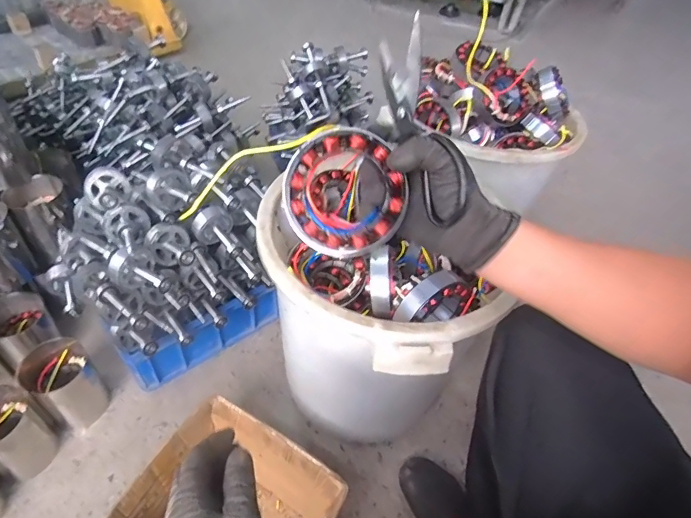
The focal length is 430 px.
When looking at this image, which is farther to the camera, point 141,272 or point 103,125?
point 103,125

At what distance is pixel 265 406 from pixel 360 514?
27.5 cm

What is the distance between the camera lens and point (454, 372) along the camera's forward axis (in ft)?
3.320

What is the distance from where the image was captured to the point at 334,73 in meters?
1.330

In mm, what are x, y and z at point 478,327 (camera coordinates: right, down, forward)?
(162, 84, 543)

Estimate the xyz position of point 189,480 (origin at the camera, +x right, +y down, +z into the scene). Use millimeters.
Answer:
(-129, 183, 344)

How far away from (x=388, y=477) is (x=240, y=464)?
0.584m

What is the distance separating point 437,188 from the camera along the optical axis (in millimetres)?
400

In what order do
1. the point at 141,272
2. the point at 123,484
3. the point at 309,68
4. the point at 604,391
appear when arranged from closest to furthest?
the point at 604,391
the point at 141,272
the point at 123,484
the point at 309,68

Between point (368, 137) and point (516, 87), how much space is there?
2.126 ft

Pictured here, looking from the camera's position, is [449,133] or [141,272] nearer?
[141,272]

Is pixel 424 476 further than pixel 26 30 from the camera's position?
No

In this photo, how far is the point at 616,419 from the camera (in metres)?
0.491

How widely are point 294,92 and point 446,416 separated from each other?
971mm

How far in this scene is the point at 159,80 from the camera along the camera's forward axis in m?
0.991

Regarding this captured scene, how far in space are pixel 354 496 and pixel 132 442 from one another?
0.451 m

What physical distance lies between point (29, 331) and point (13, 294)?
8.4cm

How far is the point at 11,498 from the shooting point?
29.16 inches

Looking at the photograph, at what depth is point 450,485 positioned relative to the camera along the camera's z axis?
2.739ft

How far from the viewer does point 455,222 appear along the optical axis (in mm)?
413

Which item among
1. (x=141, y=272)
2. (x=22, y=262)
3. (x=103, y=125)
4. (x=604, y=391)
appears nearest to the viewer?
(x=604, y=391)

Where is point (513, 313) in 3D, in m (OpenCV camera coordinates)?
(0.206, 0.068, 0.550)

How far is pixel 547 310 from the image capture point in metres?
0.440
